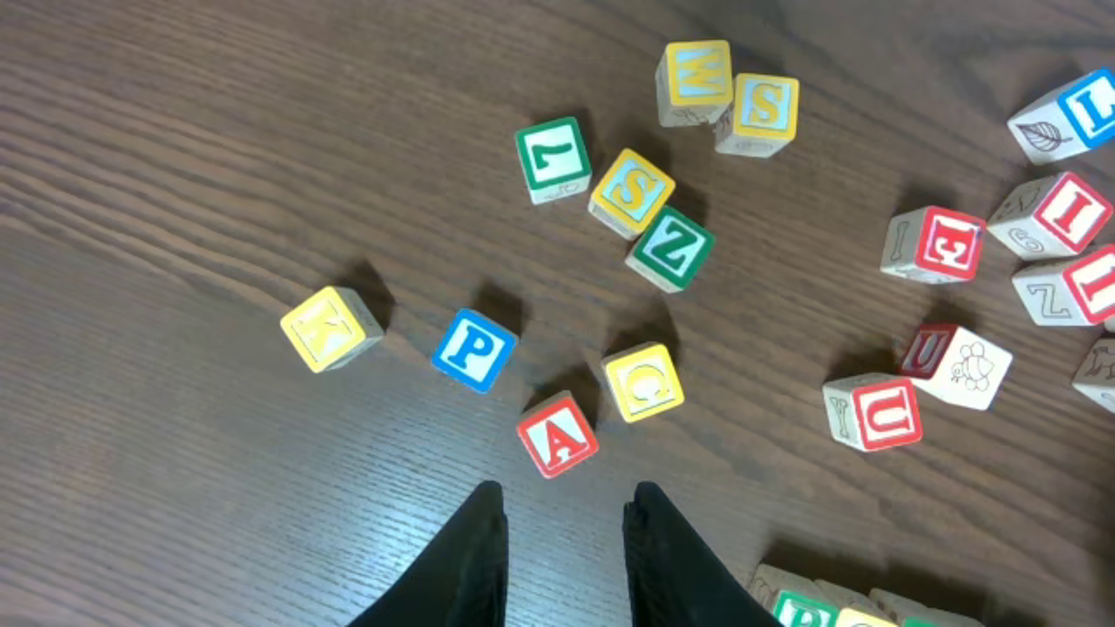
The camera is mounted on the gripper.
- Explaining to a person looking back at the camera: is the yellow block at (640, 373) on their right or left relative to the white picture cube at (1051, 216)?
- right
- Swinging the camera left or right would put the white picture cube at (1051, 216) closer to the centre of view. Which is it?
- right
